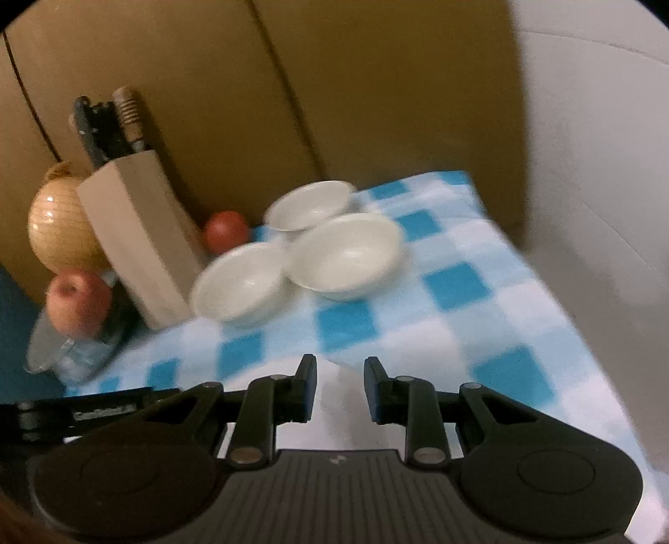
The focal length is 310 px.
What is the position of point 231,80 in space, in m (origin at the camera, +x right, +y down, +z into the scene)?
(-0.139, -0.279, 0.331)

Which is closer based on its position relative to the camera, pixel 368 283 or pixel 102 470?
pixel 102 470

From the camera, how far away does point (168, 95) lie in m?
0.32

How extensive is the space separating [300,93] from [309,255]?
22.8 centimetres

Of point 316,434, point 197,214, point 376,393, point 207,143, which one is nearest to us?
point 376,393

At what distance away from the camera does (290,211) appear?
0.42m

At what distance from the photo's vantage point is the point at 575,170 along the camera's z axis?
0.35 m

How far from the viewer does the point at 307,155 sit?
42.4cm

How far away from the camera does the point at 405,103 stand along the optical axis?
15.07 inches

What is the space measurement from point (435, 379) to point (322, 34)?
41.7cm

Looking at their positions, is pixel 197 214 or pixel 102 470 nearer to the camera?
pixel 102 470

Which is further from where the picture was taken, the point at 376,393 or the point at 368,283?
the point at 368,283

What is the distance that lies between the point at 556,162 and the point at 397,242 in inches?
14.35

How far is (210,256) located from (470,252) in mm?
374

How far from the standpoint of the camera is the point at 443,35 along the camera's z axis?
1.021 ft

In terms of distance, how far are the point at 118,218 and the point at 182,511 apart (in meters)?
0.36

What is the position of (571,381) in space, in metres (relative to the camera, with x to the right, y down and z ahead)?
(0.178, 0.069, 0.179)

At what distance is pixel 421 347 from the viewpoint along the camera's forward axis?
0.25m

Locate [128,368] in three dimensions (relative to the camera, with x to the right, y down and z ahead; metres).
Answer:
(-0.276, 0.104, 0.342)

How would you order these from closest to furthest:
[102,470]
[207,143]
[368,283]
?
[102,470] → [368,283] → [207,143]

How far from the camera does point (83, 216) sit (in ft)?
0.95

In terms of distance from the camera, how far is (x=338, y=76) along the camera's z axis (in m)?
0.35

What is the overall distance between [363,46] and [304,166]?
199 millimetres
